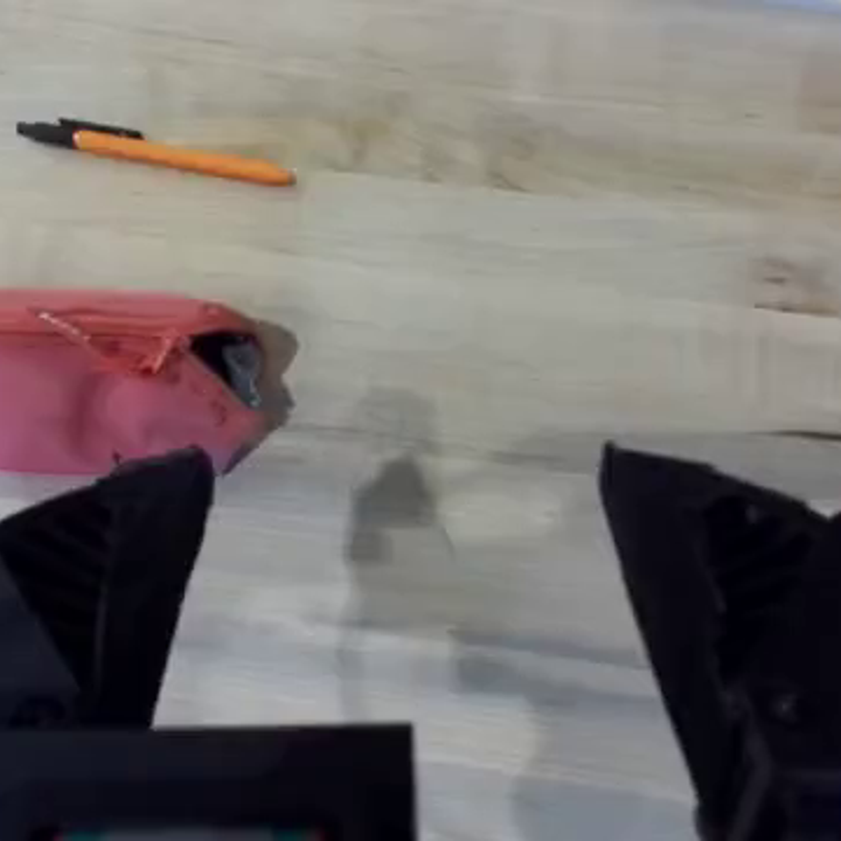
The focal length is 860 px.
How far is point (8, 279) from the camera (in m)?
0.44
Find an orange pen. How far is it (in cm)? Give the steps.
Pixel: (80, 136)
Edges: (20, 124), (293, 175)
Apparent span = sqrt((293 - 20)**2 + (175 - 124)**2) = 278 px
True span ~ 14.6 cm
Distance = focal length * true span / apparent span = 860 * 14.6 / 278 = 45.2 cm
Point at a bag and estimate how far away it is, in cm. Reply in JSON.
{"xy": [33, 381], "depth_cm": 35.9}
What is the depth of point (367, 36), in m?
0.44
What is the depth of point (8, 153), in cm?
44.9
